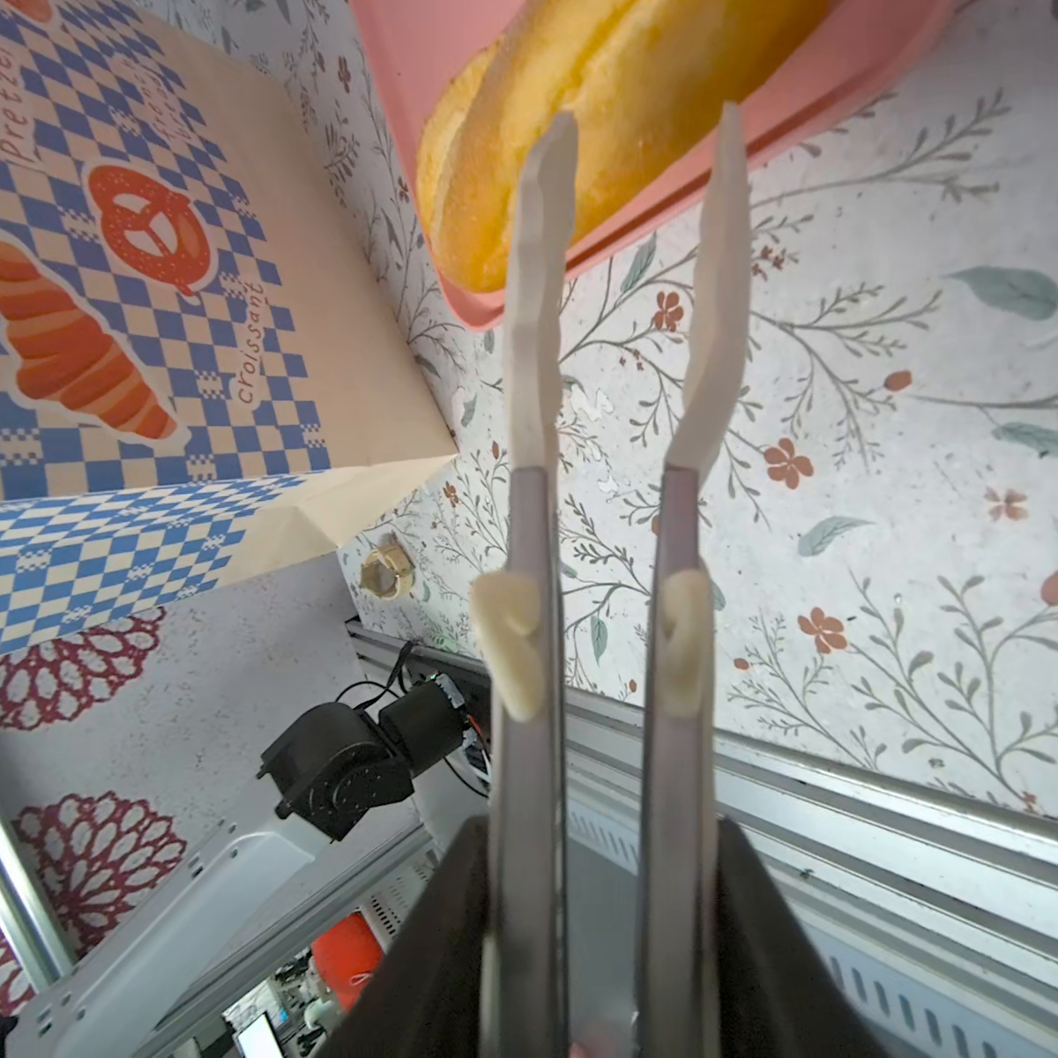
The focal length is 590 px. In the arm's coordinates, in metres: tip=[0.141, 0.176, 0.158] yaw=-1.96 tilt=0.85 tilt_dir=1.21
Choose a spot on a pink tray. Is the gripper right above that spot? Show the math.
Pink tray: at (424, 38)
Going straight down, the gripper lands at: (959, 528)
Gap right in the picture ≈ -0.276 m
Gap up in the picture ≈ 0.144 m
Picture right, in the arm's axes = (cos(yaw), sin(yaw)) = (cos(-1.96), sin(-1.96)) = (-0.379, -0.925)
Picture up, in the arm's axes = (-sin(yaw), cos(yaw)) = (0.925, -0.379)
Move = gap right · picture right + gap up · picture up = -0.276 · (-0.379, -0.925) + 0.144 · (0.925, -0.379) = (0.238, 0.201) m
Target = tip + move = (0.141, 0.176) + (0.238, 0.201) = (0.379, 0.377) m
Distance to move = √(0.238² + 0.201²) = 0.312 m
Lined up (within 0.02 m)? 0.312 ≥ 0.02, so no
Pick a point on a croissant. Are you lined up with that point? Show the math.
Croissant: at (77, 368)
Going straight down, the gripper lands at: (959, 528)
Gap right in the picture ≈ -0.259 m
Gap up in the picture ≈ 0.028 m
Picture right, in the arm's axes = (cos(yaw), sin(yaw)) = (cos(-1.96), sin(-1.96)) = (-0.379, -0.925)
Picture up, in the arm's axes = (-sin(yaw), cos(yaw)) = (0.925, -0.379)
Move = gap right · picture right + gap up · picture up = -0.259 · (-0.379, -0.925) + 0.028 · (0.925, -0.379) = (0.124, 0.229) m
Target = tip + move = (0.141, 0.176) + (0.124, 0.229) = (0.265, 0.405) m
Distance to move = √(0.124² + 0.229²) = 0.260 m
Lined up (within 0.02 m)? 0.260 ≥ 0.02, so no
